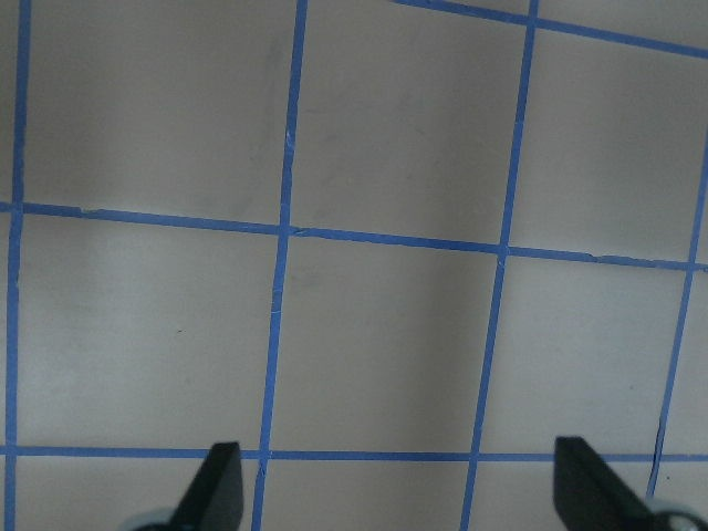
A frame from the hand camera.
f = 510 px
Operator: Could you estimate how far the surface at (693, 233) is from the camera?
A. 10.6 inches B. 23.1 inches
Robot: B
Operator: What distance is the surface at (224, 424) from the camera at?
A. 13.6 inches B. 8.9 inches C. 20.8 inches
Robot: C
Operator: In terms of depth, which comes first from the camera: the surface at (518, 362) or the surface at (163, 251)?
A. the surface at (518, 362) B. the surface at (163, 251)
Robot: B
